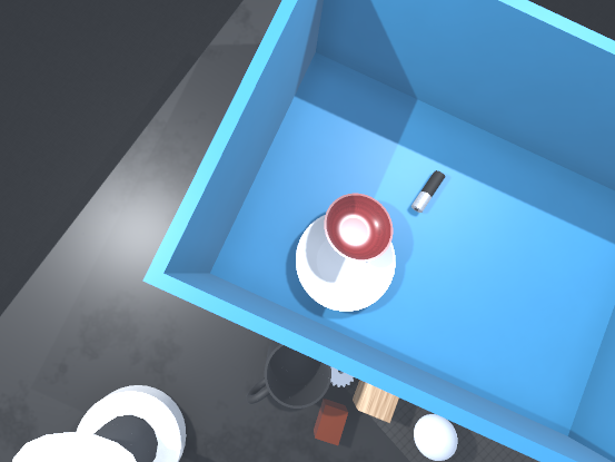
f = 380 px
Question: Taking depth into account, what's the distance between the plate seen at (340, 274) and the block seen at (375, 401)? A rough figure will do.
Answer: 18 cm

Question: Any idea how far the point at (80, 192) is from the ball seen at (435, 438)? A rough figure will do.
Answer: 143 cm

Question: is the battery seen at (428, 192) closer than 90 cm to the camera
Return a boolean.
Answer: true

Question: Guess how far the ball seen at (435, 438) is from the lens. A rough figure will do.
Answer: 49 cm

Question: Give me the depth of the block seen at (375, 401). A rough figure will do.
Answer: 50 cm

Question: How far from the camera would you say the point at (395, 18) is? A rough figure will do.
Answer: 46 cm

